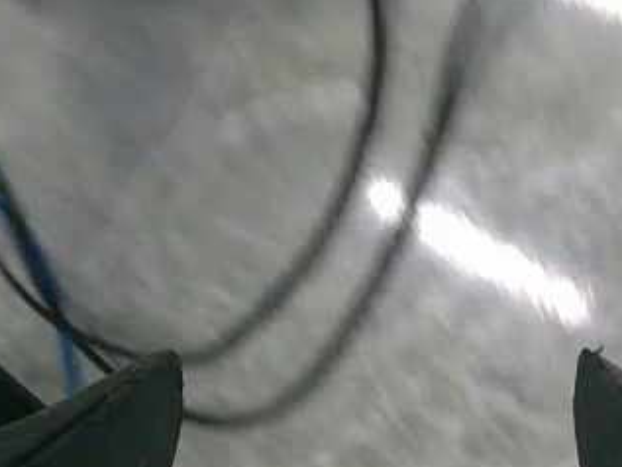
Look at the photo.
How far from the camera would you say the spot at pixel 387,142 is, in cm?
39.2 cm.
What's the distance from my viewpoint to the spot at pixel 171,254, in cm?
Maybe 49.3 cm.
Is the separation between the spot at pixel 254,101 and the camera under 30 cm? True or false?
false
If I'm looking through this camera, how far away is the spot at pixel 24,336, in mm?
The depth is 596 mm.
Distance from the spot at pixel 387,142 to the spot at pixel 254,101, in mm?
The distance is about 89 mm.
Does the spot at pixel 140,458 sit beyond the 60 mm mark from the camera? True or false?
true
